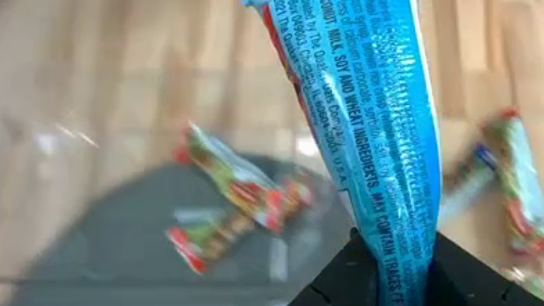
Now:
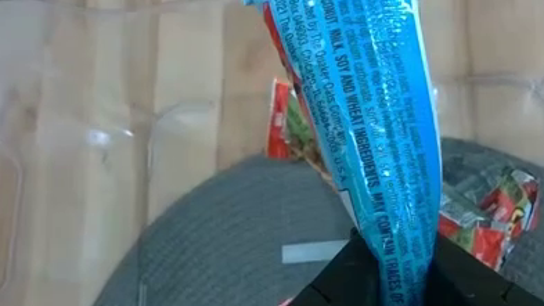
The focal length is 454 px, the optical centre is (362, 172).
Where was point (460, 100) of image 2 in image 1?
[284, 140]
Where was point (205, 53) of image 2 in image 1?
[144, 104]
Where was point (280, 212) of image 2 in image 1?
[177, 193]
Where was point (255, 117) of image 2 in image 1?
[169, 141]
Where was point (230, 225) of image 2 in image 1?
[146, 200]
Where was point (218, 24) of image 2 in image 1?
[154, 88]
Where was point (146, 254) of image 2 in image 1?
[88, 217]
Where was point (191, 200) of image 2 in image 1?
[123, 186]
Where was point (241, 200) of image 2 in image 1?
[155, 186]
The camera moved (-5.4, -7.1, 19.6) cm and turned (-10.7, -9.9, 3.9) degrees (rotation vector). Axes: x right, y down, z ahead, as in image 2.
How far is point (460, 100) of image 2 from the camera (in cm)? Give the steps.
Same point in image 1: (284, 140)
Lens distortion: small
With the camera's turn undone = (284, 140) rotated by (10.7, 9.9, -3.9) degrees = (357, 57)
Shift in x = 357 - 460 = -103 px
Pixels from centre = 357 - 362 = -5 px
Depth = (focal length × move right - pixels from centre × move ahead) / shift = (454 × (-5.4) - (-5) × 19.6) / (-103) = (-2451.6 - (-98)) / (-103) = -2353.6 / (-103) = 22.9 cm
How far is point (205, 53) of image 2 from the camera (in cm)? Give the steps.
Same point in image 1: (144, 104)
Lens distortion: small
With the camera's turn undone = (144, 104) rotated by (10.7, 9.9, -3.9) degrees = (220, 34)
Shift in y = 34 - 53 = -19 px
Pixels from centre = 34 - 172 = -138 px
Depth = (focal length × move down - pixels from centre × move ahead) / shift = (454 × (-7.1) - (-138) × 19.6) / (-19) = (-3223.4 - (-2704.8)) / (-19) = -518.6 / (-19) = 27.3 cm
